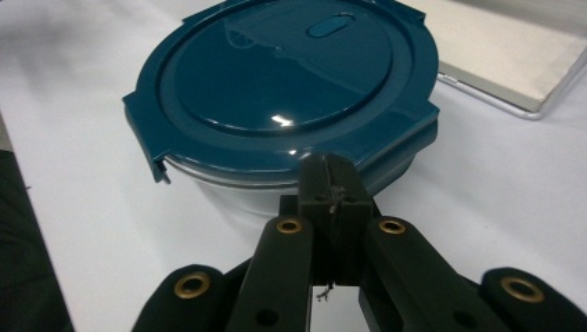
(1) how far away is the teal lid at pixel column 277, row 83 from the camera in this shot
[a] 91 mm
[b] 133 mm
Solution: b
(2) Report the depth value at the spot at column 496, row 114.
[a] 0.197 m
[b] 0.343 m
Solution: a
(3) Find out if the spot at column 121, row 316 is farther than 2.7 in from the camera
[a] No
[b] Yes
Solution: b
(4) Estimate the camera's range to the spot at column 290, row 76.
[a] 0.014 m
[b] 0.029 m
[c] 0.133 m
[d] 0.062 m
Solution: c
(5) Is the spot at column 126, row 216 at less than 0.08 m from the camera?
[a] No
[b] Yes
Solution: a
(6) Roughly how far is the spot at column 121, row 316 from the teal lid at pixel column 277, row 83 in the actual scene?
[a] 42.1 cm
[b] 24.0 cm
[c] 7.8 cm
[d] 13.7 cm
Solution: d
